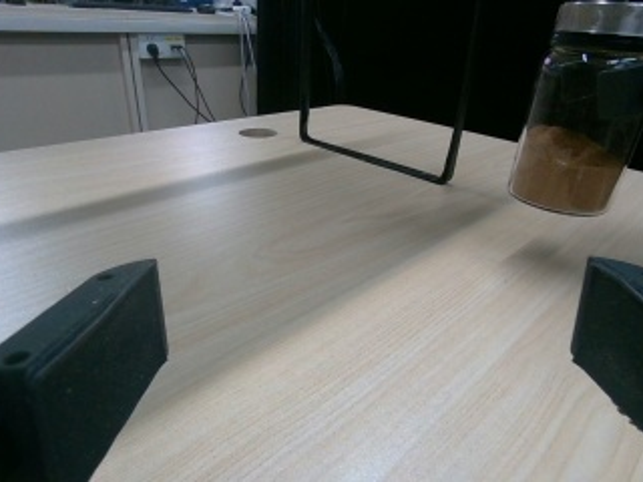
Quick one: depth of the point at (125, 129) (centimeters)? A rough figure will do. Don't use digits. one hundred sixty centimetres
What is the distance between the point at (437, 288) and the point at (300, 155), measured point to point (centimeters)? A rough figure will do. Don't use digits. twenty-seven centimetres
In this picture, how far from the camera is the point at (300, 155) (centimeters)? A rough figure will do. Don't use digits. forty-eight centimetres
